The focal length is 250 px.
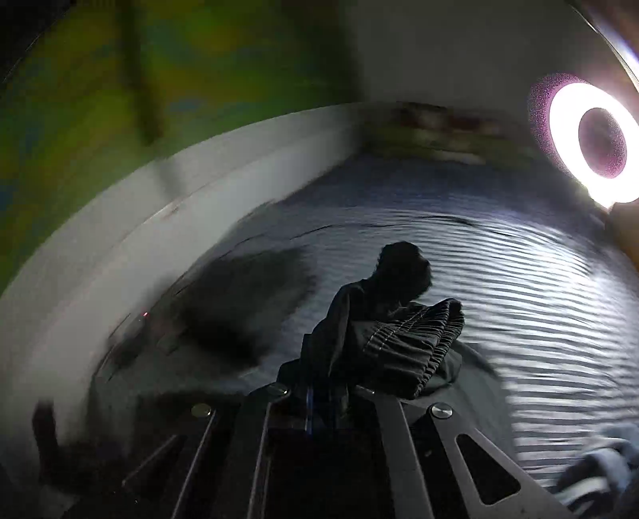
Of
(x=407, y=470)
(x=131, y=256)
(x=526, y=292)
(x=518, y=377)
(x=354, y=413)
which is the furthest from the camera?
(x=131, y=256)

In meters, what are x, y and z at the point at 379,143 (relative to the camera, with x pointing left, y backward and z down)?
(-0.350, -1.251, -0.754)

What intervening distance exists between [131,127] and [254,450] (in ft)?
2.490

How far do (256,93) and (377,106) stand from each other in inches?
38.15

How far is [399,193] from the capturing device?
81.6 cm

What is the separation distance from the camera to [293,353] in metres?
0.403

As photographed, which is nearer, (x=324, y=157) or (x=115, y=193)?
(x=115, y=193)

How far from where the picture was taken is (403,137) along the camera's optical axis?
1133 millimetres

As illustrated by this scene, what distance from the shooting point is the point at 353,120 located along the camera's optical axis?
4.236 feet

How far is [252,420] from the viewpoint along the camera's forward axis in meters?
0.062

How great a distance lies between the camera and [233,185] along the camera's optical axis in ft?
2.631

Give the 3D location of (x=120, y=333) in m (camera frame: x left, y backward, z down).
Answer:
(0.588, -0.537, 0.175)

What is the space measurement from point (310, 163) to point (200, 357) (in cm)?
98.6

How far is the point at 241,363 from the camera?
1.319 feet

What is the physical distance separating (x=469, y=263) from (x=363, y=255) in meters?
0.250

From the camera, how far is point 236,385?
36.9 centimetres

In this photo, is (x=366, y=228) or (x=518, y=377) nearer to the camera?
(x=518, y=377)
